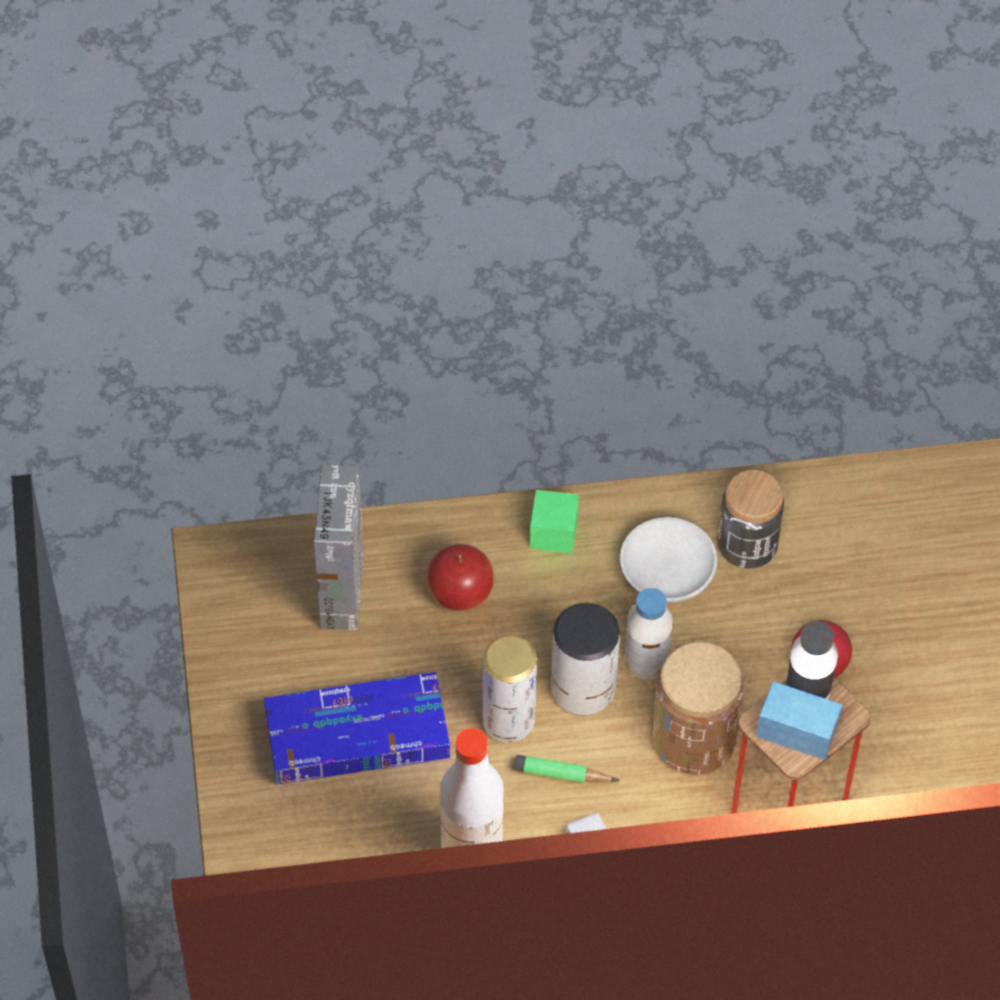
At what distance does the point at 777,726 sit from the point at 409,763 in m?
0.424

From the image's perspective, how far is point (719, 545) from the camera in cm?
347.2

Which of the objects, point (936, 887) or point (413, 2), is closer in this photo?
point (936, 887)

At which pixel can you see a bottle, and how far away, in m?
(648, 634), 3.330 m

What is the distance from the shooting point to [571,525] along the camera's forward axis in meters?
3.449

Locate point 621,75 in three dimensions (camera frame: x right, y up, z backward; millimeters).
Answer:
(181, 634, -4988)

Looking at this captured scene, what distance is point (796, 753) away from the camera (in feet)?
10.297

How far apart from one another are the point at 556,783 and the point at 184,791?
1.119 m

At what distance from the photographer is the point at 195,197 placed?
4863 millimetres

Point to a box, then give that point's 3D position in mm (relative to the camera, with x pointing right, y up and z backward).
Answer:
(357,728), at (-142, -228, -3337)

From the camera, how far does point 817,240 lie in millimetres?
4829

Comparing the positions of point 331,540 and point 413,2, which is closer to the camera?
point 331,540

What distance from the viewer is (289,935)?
2729 mm

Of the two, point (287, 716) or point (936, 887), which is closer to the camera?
point (936, 887)

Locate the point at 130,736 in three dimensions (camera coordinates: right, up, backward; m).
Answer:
(-0.486, -0.311, -4.396)

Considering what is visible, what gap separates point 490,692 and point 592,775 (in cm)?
14.0

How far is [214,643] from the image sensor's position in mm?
3424

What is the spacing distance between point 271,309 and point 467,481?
1.320ft

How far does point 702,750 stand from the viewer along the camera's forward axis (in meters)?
3.298
